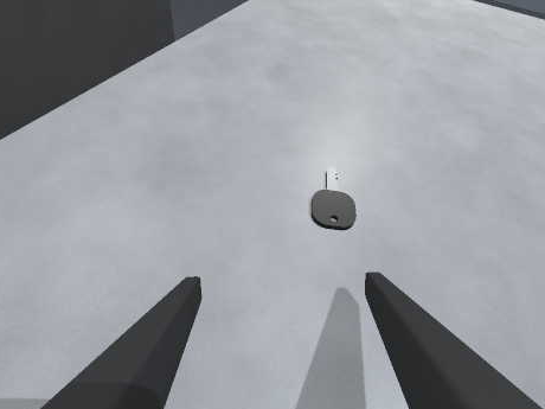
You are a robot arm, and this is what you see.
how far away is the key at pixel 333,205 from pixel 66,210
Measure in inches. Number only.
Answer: 5.1
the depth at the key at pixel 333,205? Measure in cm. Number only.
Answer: 16.6
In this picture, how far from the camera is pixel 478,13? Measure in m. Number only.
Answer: 0.405
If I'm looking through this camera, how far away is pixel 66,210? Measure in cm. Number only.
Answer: 15.4
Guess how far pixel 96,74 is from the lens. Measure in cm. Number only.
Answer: 60.2
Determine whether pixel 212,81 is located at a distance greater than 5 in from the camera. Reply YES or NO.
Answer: YES
